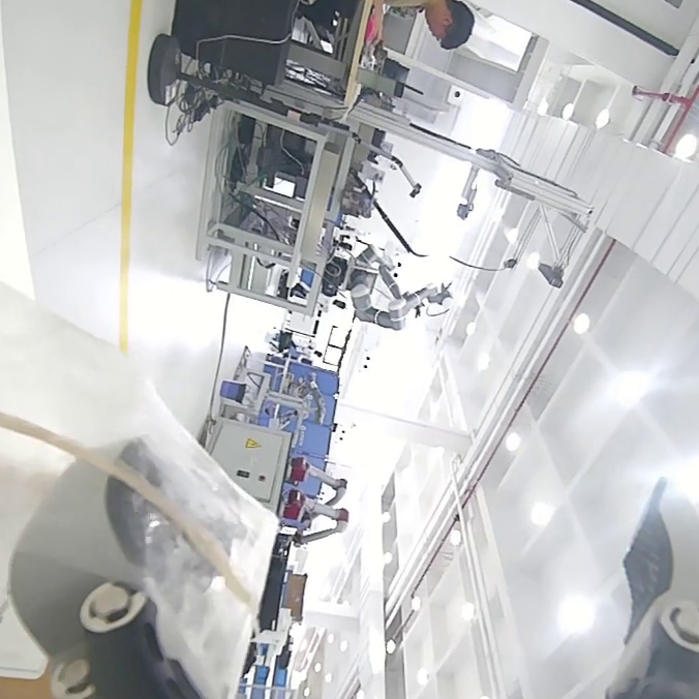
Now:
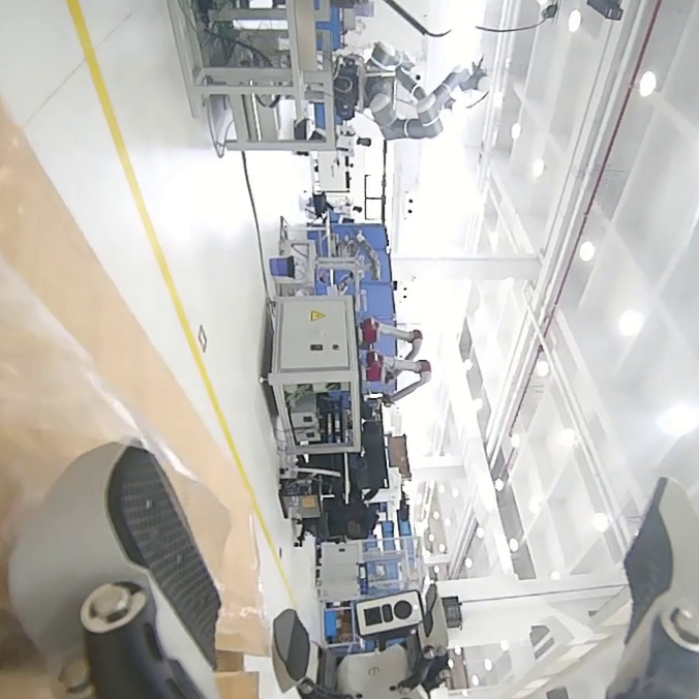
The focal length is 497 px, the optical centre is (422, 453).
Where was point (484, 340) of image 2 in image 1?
[406, 498]
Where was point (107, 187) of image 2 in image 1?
[100, 303]
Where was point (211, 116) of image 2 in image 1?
[211, 259]
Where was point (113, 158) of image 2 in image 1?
[114, 274]
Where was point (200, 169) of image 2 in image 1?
[187, 294]
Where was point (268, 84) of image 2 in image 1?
[269, 252]
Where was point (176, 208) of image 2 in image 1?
[155, 328]
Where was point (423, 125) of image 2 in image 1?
[391, 319]
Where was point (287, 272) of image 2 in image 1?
[236, 397]
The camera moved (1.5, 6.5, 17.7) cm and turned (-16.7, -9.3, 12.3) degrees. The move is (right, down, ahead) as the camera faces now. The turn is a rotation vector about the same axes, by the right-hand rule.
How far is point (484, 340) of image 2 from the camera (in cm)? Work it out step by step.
Match in image 1: (406, 498)
Lens distortion: small
Without the rotation = (406, 498) rotated by (16.7, 9.3, -12.3) degrees = (482, 346)
Parallax in y = 346 - 340 = 6 px, too small to triangulate
Depth by eye ~ 953.9 cm
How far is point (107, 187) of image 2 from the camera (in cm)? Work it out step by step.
Match in image 1: (100, 303)
Lens distortion: too large to triangulate
Depth by eye ~ 175.4 cm
